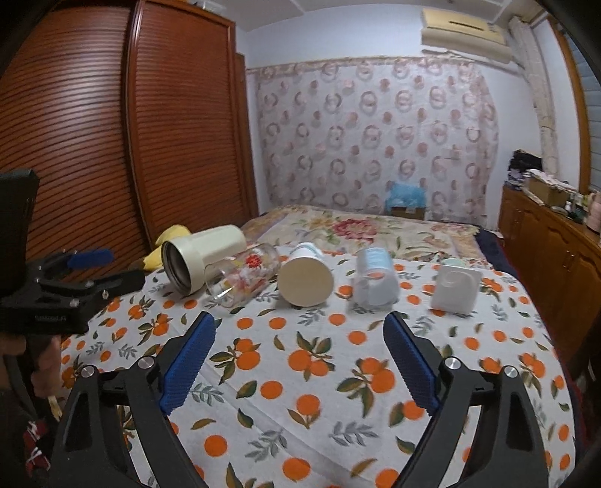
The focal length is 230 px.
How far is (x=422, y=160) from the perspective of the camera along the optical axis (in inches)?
67.90

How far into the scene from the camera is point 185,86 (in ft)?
2.625

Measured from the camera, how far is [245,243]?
0.403 m

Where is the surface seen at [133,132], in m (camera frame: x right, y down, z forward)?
(-0.645, -0.470, 0.636)

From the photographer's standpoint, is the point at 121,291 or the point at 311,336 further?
the point at 311,336

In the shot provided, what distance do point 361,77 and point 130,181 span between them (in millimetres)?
1972

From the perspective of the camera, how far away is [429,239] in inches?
42.26

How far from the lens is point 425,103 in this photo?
4.814 feet

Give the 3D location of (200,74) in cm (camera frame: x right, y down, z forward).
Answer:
(-51.2, -92.9, 85.4)

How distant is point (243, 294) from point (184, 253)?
0.334 ft

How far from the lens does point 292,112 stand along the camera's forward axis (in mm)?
1946

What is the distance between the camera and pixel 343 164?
2022 millimetres

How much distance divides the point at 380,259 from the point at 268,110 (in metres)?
2.293

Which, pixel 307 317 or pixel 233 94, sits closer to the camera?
pixel 307 317

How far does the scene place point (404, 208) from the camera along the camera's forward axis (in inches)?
70.54

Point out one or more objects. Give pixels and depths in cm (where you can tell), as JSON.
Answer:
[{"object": "clear plastic cup", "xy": [376, 280]}, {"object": "square white-green cup", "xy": [456, 287], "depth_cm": 23.9}, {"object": "cream steel tumbler", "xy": [201, 259], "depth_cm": 31.5}, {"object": "white paper cup", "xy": [306, 274], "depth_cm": 28.0}, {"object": "flowered glass", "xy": [244, 274]}]

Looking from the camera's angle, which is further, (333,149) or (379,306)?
(333,149)

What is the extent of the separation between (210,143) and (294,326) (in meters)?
1.140
